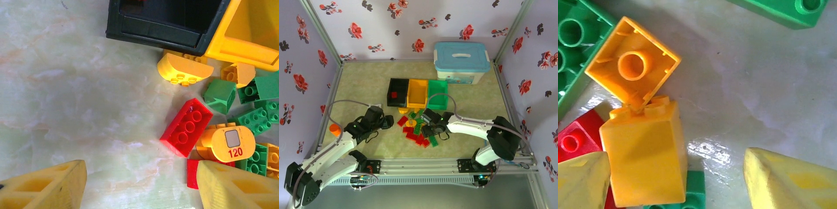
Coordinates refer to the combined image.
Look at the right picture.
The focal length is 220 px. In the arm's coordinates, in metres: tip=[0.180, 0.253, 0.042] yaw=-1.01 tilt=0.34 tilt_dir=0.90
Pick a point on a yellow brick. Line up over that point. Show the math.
Yellow brick: pixel (645, 156)
Where the gripper would land: (677, 155)
Gap right in the picture ≈ -0.014 m
Gap up in the picture ≈ 0.000 m
Picture right, in the arm's axes = (cos(yaw), sin(yaw)) = (cos(-1.01), sin(-1.01)) = (0.532, -0.847)
Picture up, in the arm's axes = (-sin(yaw), cos(yaw)) = (0.847, 0.532)
Move = gap right × picture right + gap up × picture up = -0.014 × (0.532, -0.847) + 0.000 × (0.847, 0.532) = (-0.007, 0.012) m
New position = tip + move = (0.180, 0.253) + (-0.007, 0.012) = (0.173, 0.265) m
Distance to move = √((-0.007)² + 0.012²) = 0.014 m
Lined up to begin with (within 0.02 m)? 0.014 < 0.02, so yes
